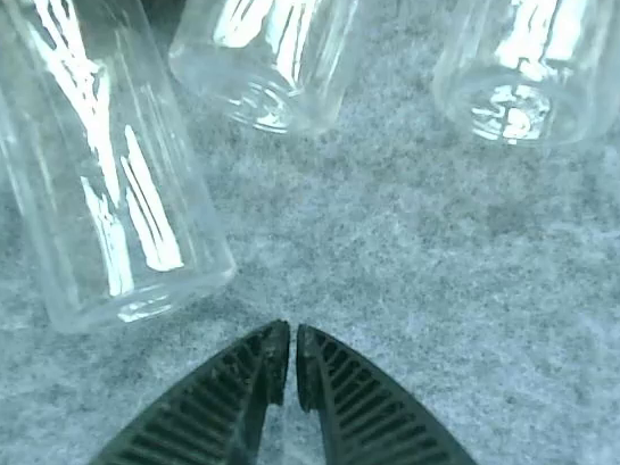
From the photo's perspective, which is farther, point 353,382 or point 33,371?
point 33,371

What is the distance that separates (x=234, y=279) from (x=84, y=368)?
46 mm

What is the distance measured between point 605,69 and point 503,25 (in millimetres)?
31

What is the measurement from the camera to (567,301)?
0.132 metres

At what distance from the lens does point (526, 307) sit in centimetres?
13.2

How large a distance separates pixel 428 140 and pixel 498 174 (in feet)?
0.070

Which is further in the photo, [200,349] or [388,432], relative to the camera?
[200,349]

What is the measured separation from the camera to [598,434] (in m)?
0.126

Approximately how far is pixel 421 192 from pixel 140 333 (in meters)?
0.085

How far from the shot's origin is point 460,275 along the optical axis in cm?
13.5

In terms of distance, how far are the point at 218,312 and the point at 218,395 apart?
0.133 feet

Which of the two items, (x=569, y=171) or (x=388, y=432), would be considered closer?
(x=388, y=432)

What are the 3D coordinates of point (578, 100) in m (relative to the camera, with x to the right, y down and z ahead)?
(0.074, -0.036, 0.140)

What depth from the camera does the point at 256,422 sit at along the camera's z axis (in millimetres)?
102

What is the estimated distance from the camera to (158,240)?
14.3 cm

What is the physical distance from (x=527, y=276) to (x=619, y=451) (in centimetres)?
4.8

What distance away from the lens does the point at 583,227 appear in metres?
0.134

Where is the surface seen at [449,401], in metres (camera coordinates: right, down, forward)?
(0.036, 0.044, 0.130)

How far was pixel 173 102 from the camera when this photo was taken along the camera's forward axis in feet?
0.489

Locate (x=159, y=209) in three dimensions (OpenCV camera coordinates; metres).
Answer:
(-0.042, -0.006, 0.144)

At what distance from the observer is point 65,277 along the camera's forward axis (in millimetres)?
143
